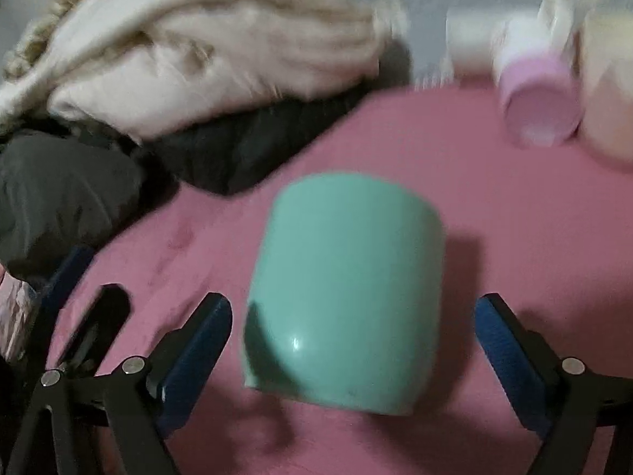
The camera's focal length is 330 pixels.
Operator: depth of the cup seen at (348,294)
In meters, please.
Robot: 0.114 m
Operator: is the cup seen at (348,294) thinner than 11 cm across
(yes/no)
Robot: yes
